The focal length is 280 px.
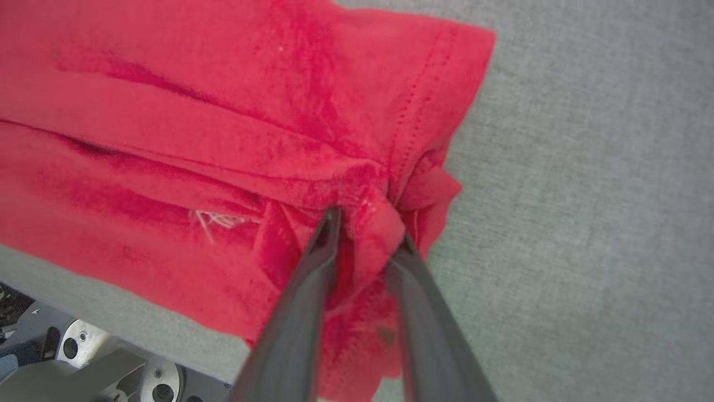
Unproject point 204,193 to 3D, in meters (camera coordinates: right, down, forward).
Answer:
(-0.058, -0.001, 0.105)

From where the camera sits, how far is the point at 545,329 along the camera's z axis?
0.344 ft

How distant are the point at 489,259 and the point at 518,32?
86mm

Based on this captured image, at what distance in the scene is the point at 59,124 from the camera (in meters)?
0.106

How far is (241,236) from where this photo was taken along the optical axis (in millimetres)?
106

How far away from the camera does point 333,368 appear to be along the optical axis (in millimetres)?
102

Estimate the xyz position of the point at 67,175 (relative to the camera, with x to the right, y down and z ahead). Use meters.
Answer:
(-0.123, -0.009, 0.111)

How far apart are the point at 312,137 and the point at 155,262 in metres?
0.083

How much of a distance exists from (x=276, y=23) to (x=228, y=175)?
6.0 cm

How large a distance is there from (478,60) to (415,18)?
0.088 ft

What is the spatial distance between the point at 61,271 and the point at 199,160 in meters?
0.093

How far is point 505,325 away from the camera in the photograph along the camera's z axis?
0.347ft

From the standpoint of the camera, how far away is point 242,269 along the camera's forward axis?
0.107 meters

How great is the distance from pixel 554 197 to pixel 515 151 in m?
0.023

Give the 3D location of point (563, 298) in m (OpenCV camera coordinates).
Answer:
(0.080, 0.039, 0.104)

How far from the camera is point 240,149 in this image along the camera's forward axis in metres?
0.102

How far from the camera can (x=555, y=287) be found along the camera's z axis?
103mm

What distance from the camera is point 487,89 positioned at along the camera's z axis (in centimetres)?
10.1
